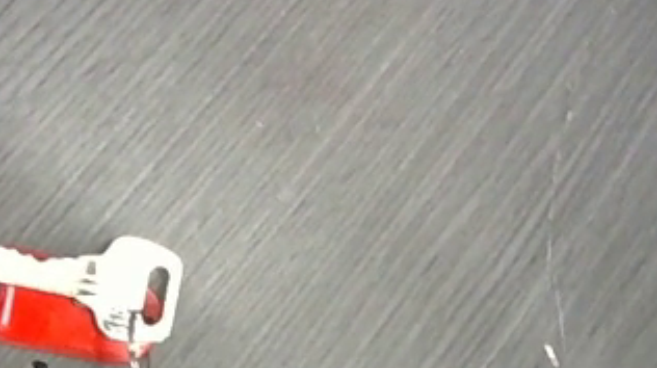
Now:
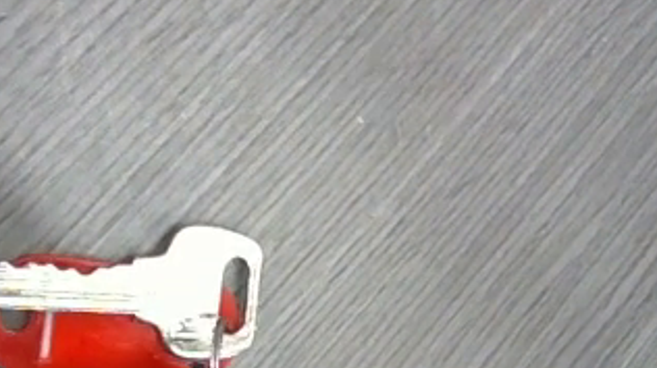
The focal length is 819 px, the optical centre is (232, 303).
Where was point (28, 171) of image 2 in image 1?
[1, 173]
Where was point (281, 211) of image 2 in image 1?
[202, 196]
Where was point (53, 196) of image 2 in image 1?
[21, 191]
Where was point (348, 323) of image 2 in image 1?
[267, 284]
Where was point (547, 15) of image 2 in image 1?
[408, 36]
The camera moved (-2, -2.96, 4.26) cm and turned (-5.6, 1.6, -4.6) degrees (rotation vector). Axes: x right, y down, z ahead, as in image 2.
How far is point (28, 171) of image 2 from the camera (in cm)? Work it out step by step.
Match in image 1: (1, 173)
Lens distortion: small
Without the rotation = (1, 173) rotated by (5.6, -1.6, 4.6) degrees = (-14, 68)
Parallax in y = 68 - 171 = -103 px
Pixels from centre = 68 - 303 = -235 px
Depth = (focal length * move down - pixels from centre * move ahead) / parallax = (819 * (-2.96) - (-235) * 4.26) / (-103) = (-2424.24 - (-1001.1)) / (-103) = -1423.14 / (-103) = 13.8 cm
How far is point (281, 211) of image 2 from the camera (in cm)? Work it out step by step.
Match in image 1: (202, 196)
Lens distortion: small
Without the rotation = (202, 196) rotated by (5.6, -1.6, 4.6) degrees = (190, 110)
Parallax in y = 110 - 211 = -101 px
Pixels from centre = 110 - 303 = -193 px
Depth = (focal length * move down - pixels from centre * move ahead) / parallax = (819 * (-2.96) - (-193) * 4.26) / (-101) = (-2424.24 - (-822.18)) / (-101) = -1602.06 / (-101) = 15.9 cm
